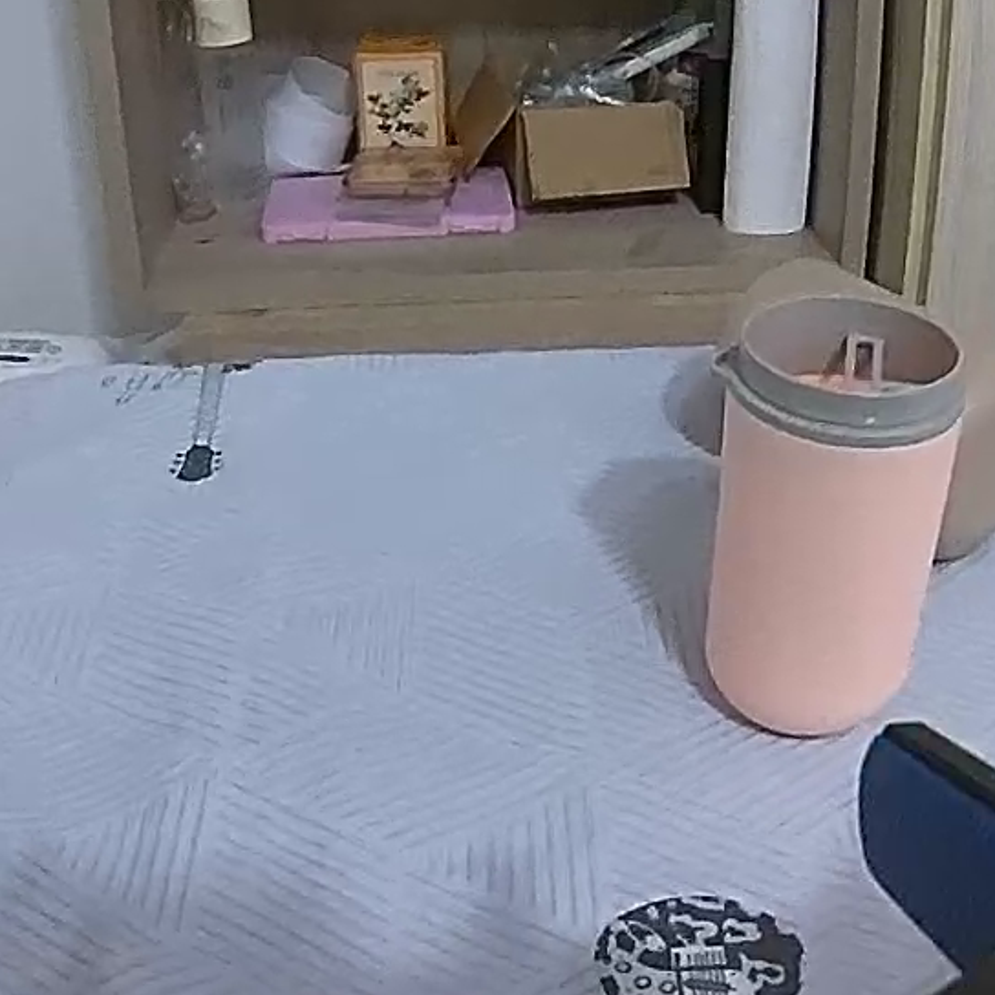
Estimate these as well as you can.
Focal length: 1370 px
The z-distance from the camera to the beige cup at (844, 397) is 31 cm.
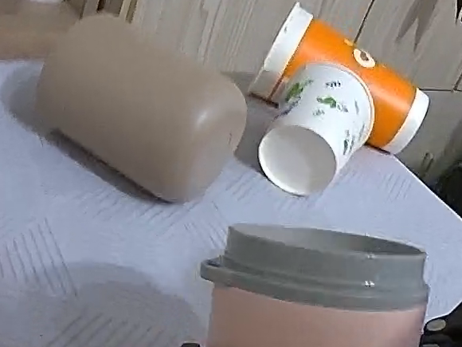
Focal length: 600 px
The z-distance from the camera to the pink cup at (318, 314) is 13 cm.
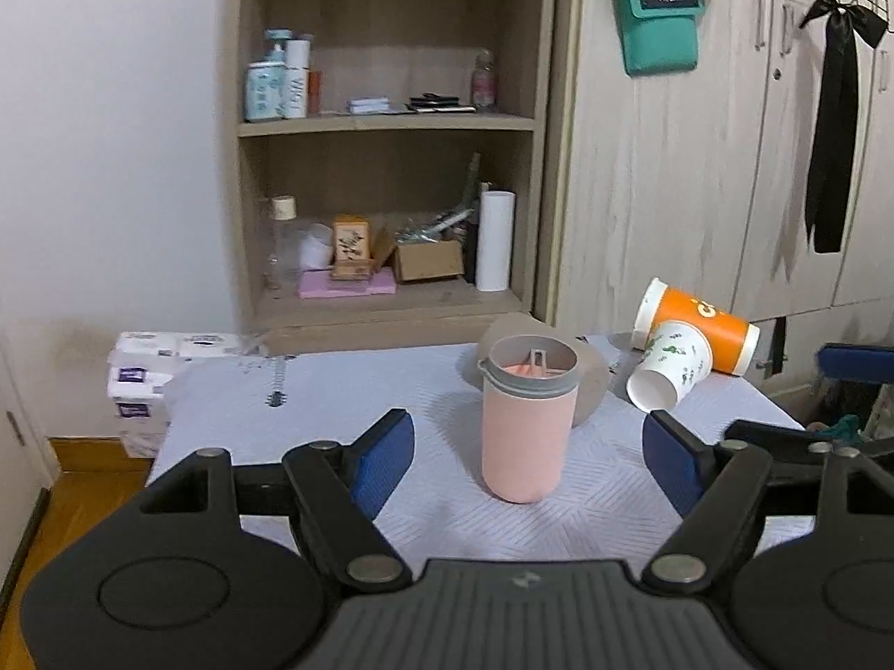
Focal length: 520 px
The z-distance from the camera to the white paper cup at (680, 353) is 47 cm.
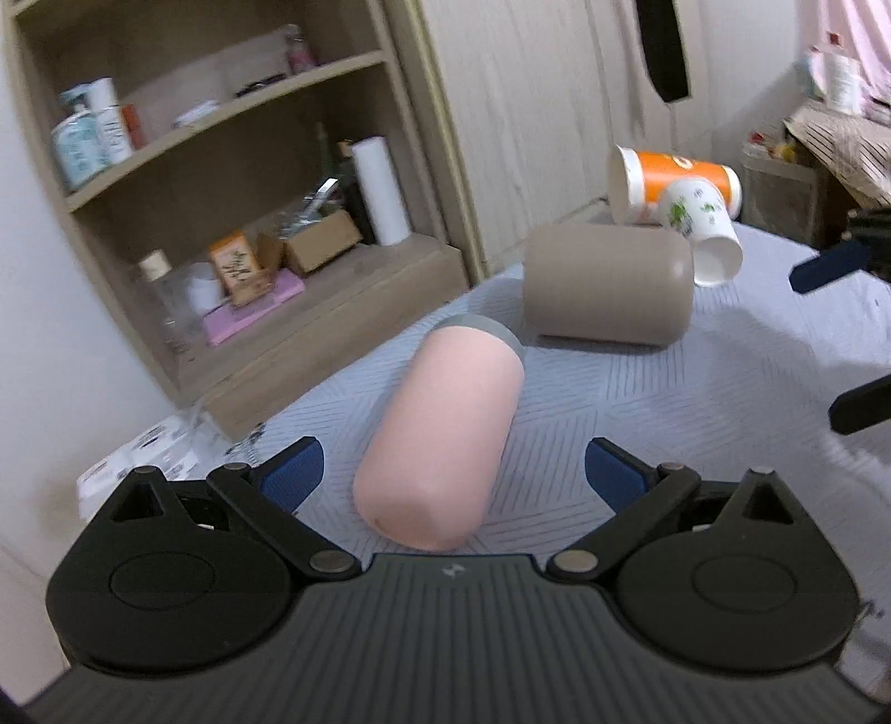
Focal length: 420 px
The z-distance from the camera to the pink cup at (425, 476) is 16 cm.
